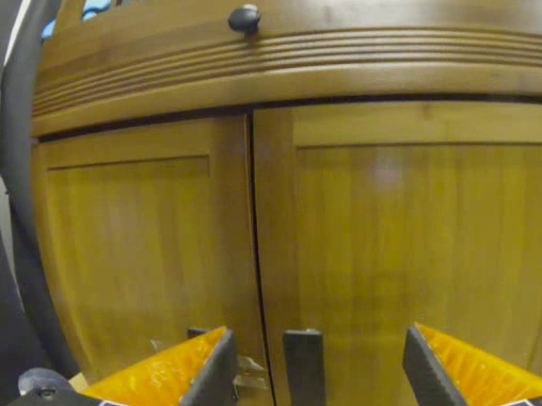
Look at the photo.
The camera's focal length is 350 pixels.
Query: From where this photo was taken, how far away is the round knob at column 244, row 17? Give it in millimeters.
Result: 231 mm.
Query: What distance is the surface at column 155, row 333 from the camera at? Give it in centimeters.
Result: 31.8 cm.
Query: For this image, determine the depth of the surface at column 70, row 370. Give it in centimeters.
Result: 82.8 cm.
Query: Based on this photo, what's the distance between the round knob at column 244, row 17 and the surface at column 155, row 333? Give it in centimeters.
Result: 33.9 cm.
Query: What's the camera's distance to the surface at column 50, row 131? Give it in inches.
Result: 12.3 in.
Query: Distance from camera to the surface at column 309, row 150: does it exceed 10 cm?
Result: Yes.
